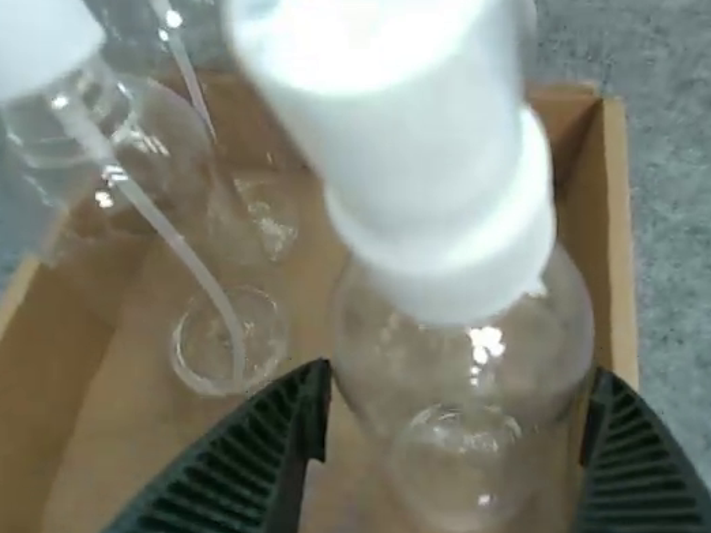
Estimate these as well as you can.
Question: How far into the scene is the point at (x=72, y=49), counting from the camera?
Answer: around 95 mm

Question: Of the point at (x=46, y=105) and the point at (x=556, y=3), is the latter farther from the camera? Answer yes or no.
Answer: yes

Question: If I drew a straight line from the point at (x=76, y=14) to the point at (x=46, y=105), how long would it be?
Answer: around 15 mm

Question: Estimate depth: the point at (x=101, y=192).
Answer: around 114 mm

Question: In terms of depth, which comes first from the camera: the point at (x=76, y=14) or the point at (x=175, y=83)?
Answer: the point at (x=76, y=14)

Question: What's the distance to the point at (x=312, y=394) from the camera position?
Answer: around 108 mm

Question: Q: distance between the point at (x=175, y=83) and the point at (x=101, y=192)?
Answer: around 49 mm

